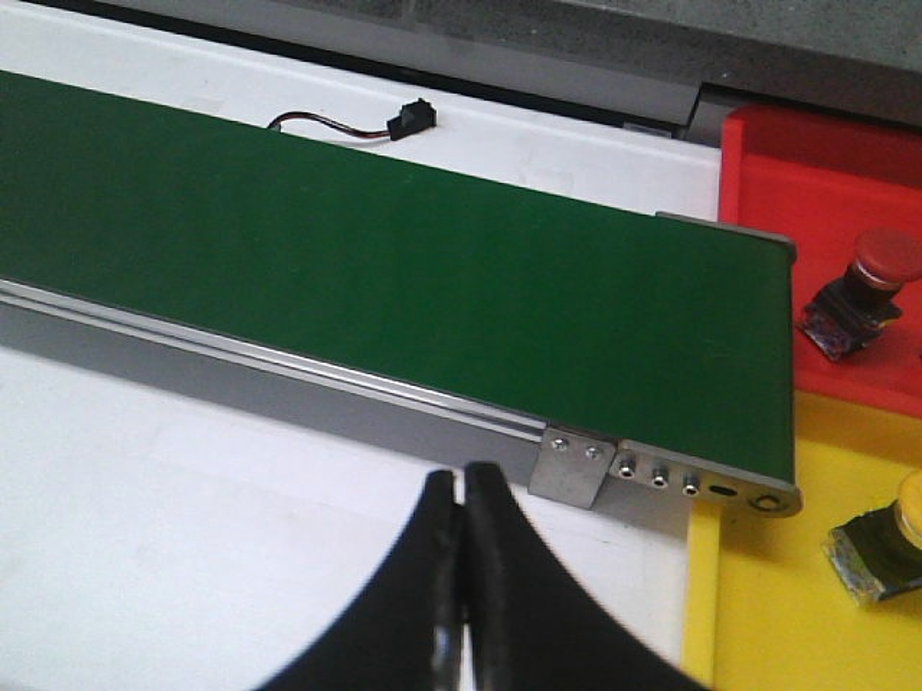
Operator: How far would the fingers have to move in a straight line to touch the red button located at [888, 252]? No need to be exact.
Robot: 35cm.
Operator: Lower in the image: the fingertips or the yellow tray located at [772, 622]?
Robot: The yellow tray located at [772, 622].
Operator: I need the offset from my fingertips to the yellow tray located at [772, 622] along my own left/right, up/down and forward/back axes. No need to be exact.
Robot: Right by 15cm, down by 18cm, forward by 16cm.
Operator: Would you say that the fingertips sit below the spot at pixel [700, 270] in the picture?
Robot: Yes.
